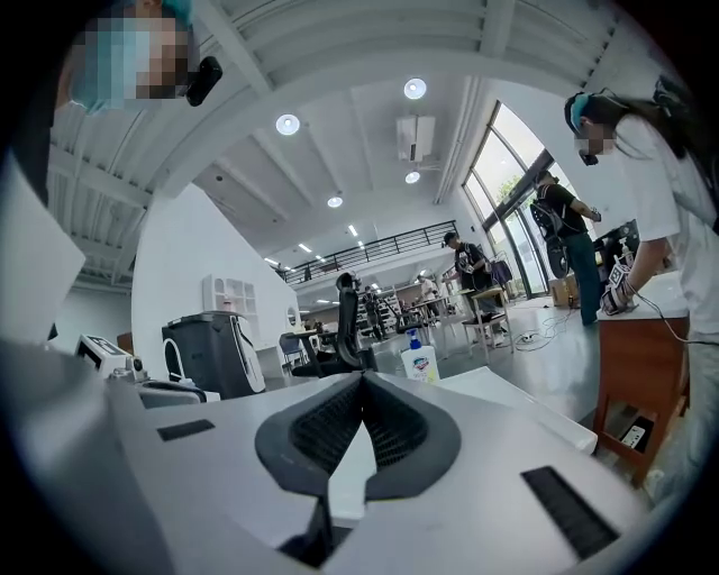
(1) In this picture, how far from the camera is the bottle at (418, 361)?
Solution: The bottle at (418, 361) is at a depth of 0.42 m.
(2) Distance, the surface at (290, 235) to the bottle at (418, 361)?
Solution: As the crow flies, the surface at (290, 235) to the bottle at (418, 361) is 7.59 m.
(3) What's the camera-distance offset of the surface at (440, 156) beyond the surface at (223, 293)?
Solution: The distance from the camera to the surface at (440, 156) exceeds that to the surface at (223, 293) by 2.41 m.
(4) Between the surface at (396, 155) and the surface at (440, 156), what's the distance?
Solution: The estimated distance from the surface at (440, 156) to the surface at (396, 155) is 1.61 m.
(5) How far into the scene is the surface at (396, 155), counting from the camera?
Solution: In this image, the depth of the surface at (396, 155) is roughly 4.84 m.
(6) I'd like the distance from the camera to the surface at (443, 188).
Solution: The surface at (443, 188) sits 5.56 m from the camera.
(7) How far away from the viewer does the surface at (351, 316) sit?
Solution: The estimated depth of the surface at (351, 316) from the camera is 1.40 m.
(8) depth of the surface at (276, 322)
Solution: From the lens, the surface at (276, 322) is about 3.65 m away.
